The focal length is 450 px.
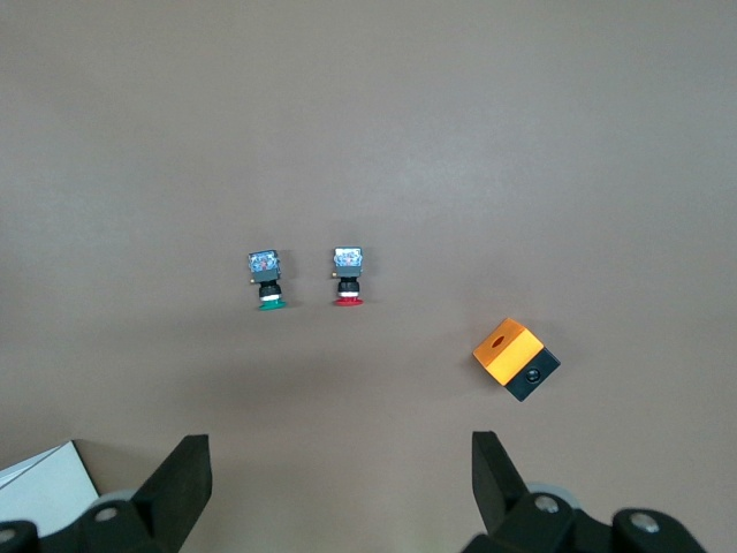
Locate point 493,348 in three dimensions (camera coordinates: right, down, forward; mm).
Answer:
(160, 92, 584)

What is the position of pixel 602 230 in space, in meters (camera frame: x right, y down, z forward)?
(0.319, -0.065, 0.611)

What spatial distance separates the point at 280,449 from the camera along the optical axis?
648 mm

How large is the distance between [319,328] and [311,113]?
0.292 meters

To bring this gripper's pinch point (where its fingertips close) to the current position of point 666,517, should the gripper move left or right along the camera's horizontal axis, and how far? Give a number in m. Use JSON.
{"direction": "right", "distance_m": 0.076}

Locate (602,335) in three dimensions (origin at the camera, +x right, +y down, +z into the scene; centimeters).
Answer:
(32.9, 8.2, 62.9)

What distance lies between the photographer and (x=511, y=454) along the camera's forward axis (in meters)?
0.651

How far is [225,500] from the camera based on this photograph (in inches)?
25.85

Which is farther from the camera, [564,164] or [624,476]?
[624,476]

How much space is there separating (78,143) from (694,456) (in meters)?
0.982

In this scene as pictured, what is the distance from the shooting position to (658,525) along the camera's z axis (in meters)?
0.093

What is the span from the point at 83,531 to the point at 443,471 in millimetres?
625

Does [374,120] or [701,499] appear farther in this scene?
[701,499]

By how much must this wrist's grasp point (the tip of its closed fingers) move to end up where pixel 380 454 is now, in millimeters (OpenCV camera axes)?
(25, 198, 487)

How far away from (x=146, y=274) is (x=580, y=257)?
60.3 cm

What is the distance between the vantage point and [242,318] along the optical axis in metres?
0.624

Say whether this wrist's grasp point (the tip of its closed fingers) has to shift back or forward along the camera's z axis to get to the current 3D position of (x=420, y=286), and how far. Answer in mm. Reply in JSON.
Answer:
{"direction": "forward", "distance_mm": 456}

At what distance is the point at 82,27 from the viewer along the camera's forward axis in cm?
57.7

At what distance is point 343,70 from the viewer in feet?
1.917

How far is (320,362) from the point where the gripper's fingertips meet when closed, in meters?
0.476

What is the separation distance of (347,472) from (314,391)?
13.4 cm

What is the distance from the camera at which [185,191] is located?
0.603 meters

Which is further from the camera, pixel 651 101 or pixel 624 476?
pixel 624 476

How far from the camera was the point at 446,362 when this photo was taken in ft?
2.076

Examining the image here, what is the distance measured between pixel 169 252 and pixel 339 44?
36.1 cm
